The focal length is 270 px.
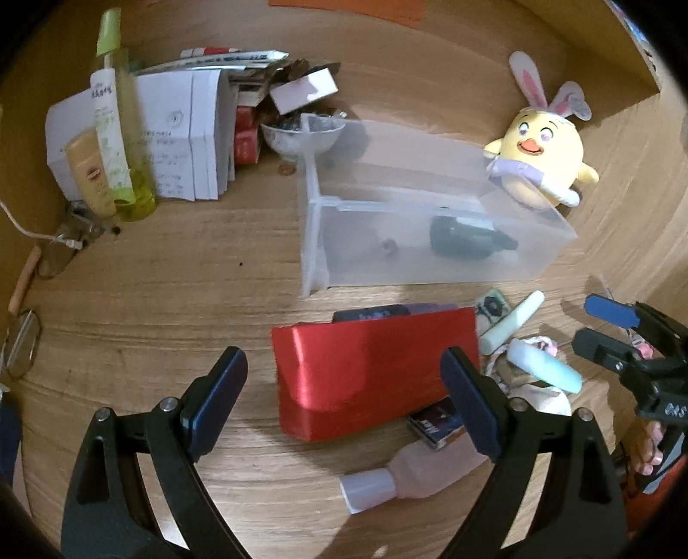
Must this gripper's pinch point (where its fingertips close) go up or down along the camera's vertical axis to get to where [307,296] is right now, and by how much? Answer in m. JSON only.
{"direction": "up", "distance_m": 0.022}

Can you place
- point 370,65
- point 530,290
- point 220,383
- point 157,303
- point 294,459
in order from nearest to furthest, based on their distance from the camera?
1. point 220,383
2. point 294,459
3. point 157,303
4. point 530,290
5. point 370,65

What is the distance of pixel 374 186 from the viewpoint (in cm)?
29.5

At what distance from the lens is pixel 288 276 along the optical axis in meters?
0.192

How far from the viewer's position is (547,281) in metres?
0.245

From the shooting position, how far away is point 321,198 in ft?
0.413

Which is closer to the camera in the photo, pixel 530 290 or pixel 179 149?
pixel 179 149

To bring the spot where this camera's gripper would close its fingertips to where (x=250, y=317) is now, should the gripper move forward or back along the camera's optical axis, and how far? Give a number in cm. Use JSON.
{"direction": "forward", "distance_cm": 3.4}

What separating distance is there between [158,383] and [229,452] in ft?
0.198

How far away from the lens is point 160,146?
0.181 meters

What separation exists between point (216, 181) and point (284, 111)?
0.375 ft

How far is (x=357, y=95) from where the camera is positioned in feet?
1.034

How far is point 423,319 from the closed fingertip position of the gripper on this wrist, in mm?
48

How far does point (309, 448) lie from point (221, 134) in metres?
0.257

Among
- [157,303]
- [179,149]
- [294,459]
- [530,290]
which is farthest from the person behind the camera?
[530,290]

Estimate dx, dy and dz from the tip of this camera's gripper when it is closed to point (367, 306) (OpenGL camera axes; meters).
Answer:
(0.017, 0.015, -0.056)

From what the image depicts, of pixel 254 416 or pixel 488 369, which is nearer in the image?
pixel 254 416

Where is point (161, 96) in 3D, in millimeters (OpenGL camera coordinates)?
(-156, 156, -144)

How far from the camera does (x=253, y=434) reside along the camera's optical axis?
118 mm

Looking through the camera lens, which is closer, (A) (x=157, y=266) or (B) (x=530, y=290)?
(A) (x=157, y=266)

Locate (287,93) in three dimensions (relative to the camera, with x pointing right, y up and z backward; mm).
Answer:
(-63, 207, -238)

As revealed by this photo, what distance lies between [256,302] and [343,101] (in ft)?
1.031

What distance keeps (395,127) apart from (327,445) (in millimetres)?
283

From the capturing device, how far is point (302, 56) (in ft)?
0.839

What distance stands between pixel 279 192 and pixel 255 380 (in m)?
0.193

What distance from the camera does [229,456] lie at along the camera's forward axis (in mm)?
106

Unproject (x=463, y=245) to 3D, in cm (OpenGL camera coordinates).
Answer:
(8.4, 2.3, -17.2)
